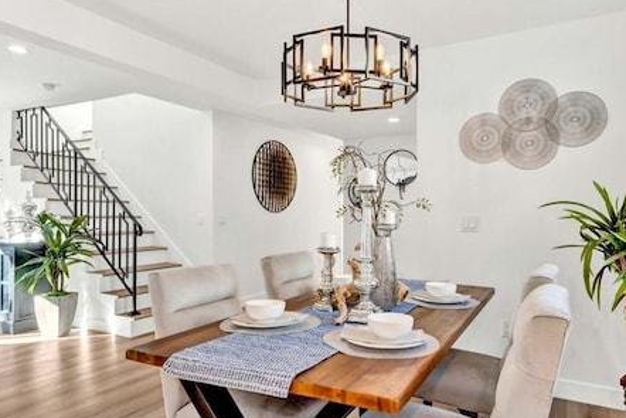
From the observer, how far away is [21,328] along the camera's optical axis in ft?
15.3

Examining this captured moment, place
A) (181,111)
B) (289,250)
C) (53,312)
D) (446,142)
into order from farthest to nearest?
1. (289,250)
2. (181,111)
3. (53,312)
4. (446,142)

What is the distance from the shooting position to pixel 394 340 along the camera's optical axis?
1465mm

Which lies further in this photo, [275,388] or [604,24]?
[604,24]

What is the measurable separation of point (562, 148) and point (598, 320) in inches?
44.8

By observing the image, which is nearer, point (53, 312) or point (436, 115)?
point (436, 115)

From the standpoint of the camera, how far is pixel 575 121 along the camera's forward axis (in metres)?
2.91

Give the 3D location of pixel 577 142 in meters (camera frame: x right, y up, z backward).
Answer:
(1.74, 0.44, -2.91)

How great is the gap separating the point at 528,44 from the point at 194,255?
399cm

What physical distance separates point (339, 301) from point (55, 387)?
242 centimetres

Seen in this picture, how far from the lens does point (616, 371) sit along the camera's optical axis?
2.76 metres

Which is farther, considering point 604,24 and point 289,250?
point 289,250

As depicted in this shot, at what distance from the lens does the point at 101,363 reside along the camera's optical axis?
3.67 m

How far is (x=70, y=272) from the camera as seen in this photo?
4.93 m

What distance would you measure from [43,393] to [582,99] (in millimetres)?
4029

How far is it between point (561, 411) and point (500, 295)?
0.79 metres

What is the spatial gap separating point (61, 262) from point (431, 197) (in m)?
3.56

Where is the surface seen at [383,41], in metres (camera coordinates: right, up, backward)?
(0.53, 1.25, -3.38)

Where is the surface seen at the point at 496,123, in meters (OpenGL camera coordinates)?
(1.31, 0.60, -3.18)

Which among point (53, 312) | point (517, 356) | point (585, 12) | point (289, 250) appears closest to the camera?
point (517, 356)

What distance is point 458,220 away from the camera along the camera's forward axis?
10.9ft

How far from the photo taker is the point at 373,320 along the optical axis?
1499mm

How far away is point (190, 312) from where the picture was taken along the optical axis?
1951 millimetres
